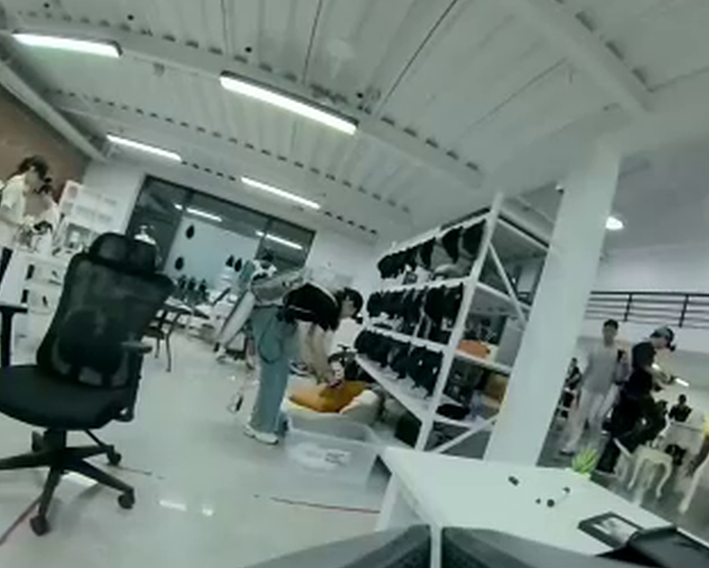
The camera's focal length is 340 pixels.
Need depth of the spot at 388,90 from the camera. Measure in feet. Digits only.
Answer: 9.6
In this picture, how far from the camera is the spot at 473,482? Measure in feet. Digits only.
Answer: 1.8
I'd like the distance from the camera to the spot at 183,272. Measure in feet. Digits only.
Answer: 18.0
